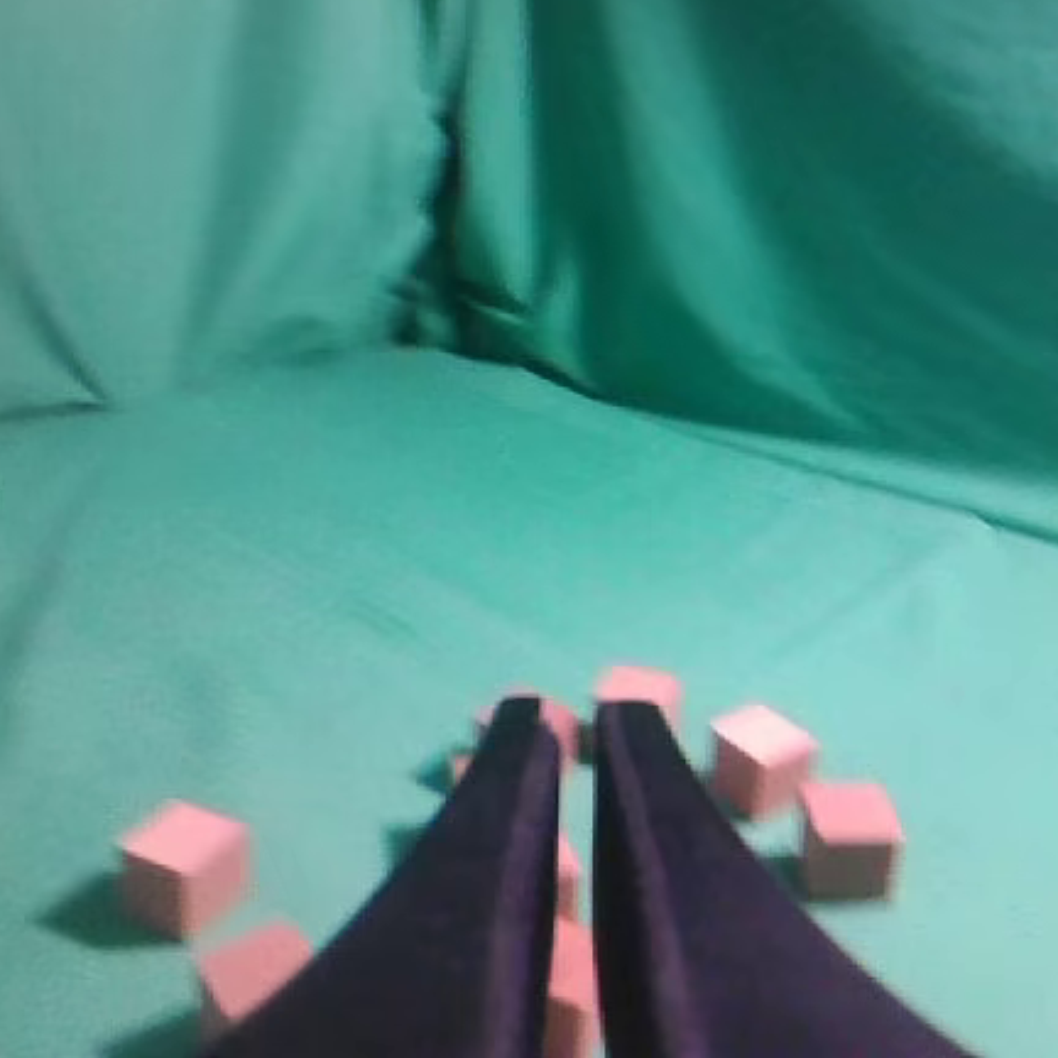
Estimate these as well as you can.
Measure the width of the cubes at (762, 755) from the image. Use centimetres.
Approximately 3.9cm.
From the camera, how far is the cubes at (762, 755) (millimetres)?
Maybe 475mm.
